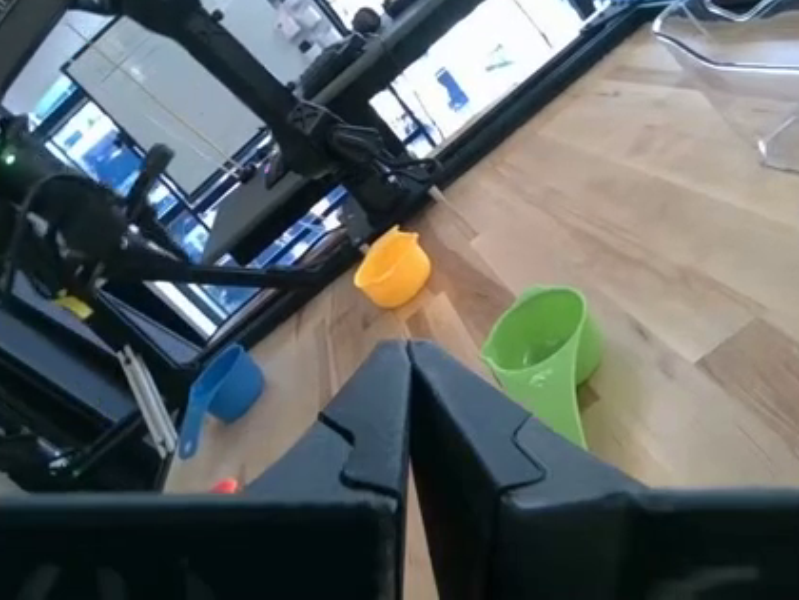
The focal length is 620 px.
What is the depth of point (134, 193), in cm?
58.8
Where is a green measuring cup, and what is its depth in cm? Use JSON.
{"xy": [550, 374], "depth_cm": 32.3}
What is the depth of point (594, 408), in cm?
33.1
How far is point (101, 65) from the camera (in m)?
2.790
